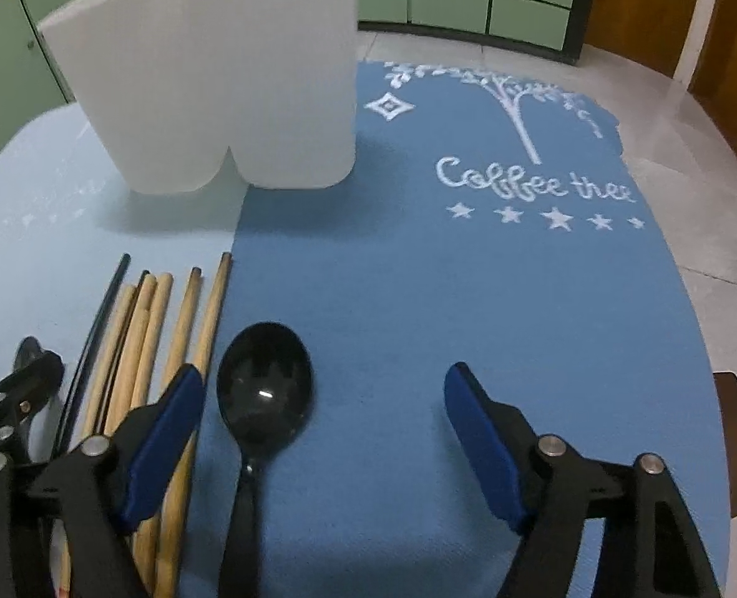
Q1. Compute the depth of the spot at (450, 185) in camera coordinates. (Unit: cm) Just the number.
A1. 19.5

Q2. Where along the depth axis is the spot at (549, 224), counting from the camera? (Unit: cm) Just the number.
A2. 18.2

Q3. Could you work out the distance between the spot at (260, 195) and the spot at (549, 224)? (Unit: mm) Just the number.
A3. 153

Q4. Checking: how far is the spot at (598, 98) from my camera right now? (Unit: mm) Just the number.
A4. 1237

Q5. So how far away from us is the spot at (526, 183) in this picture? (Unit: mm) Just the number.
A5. 197

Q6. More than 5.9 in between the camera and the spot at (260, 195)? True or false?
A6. True.

